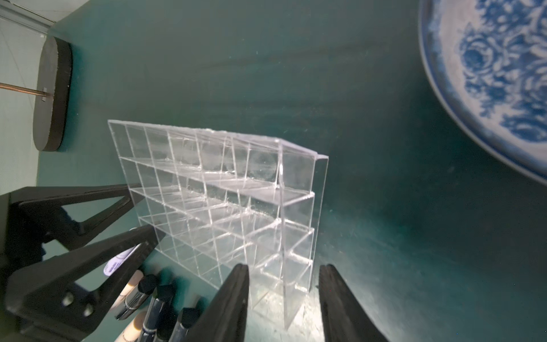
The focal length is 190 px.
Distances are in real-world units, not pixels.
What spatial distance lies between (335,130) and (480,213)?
8.7 cm

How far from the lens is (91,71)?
1.119 feet

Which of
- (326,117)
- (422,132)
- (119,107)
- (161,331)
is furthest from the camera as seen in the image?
(119,107)

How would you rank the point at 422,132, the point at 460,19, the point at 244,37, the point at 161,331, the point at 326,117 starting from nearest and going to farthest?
the point at 460,19
the point at 422,132
the point at 326,117
the point at 244,37
the point at 161,331

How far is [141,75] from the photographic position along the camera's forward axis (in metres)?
0.260

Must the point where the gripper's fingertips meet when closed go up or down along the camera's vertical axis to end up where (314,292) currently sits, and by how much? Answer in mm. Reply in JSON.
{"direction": "down", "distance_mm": 34}

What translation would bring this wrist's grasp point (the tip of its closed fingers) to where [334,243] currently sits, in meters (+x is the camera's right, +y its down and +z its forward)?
(0.037, -0.001, 0.038)

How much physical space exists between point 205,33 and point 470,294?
0.282 meters

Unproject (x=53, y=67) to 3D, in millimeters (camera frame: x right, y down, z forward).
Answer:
(-440, -179, 372)

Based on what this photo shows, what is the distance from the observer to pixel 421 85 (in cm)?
11.2

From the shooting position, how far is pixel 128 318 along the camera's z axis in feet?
0.837

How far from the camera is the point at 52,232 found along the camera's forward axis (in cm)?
16.2

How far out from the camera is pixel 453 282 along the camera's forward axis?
0.338 ft

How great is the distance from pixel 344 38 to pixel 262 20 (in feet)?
0.257

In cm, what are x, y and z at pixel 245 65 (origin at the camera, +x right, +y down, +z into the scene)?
(-3.1, -8.6, 17.5)

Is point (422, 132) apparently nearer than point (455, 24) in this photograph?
No

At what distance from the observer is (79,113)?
358mm

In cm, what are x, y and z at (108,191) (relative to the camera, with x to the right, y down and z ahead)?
(-16.3, 2.2, 18.2)

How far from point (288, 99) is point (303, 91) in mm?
13

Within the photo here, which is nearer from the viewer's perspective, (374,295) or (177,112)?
(374,295)

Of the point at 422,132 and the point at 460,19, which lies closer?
the point at 460,19

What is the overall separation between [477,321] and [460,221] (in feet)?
0.157

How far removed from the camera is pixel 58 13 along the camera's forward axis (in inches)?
16.54

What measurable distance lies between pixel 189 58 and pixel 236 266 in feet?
0.707

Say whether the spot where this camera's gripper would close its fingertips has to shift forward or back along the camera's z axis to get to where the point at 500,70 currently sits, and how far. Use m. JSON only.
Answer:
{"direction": "back", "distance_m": 0.017}

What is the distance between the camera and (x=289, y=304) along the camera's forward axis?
0.133 metres

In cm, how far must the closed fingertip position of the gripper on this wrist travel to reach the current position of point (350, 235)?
5.8
